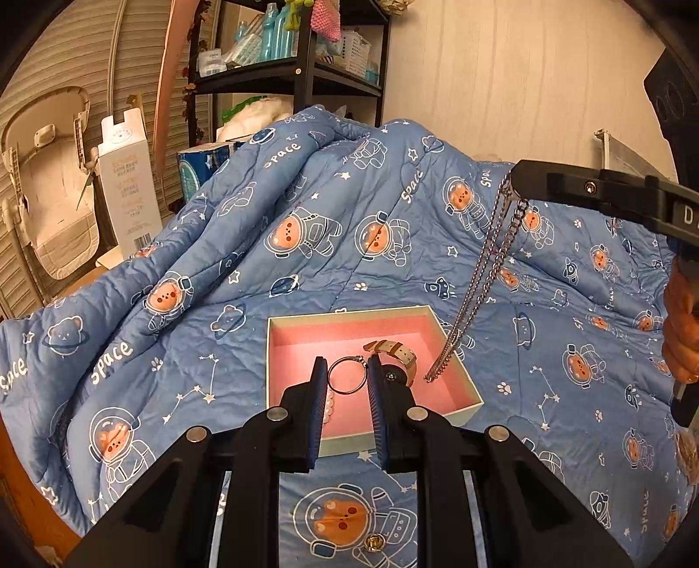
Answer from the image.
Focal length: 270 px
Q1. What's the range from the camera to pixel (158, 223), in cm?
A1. Looks like 46.8cm.

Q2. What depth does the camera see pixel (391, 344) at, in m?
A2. The depth is 0.268m.

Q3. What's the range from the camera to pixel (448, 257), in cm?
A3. 47.9cm or so.

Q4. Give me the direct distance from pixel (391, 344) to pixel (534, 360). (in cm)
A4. Around 24.8cm.

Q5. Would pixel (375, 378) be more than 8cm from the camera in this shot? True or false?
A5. true

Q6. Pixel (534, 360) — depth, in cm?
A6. That's 32.4cm.

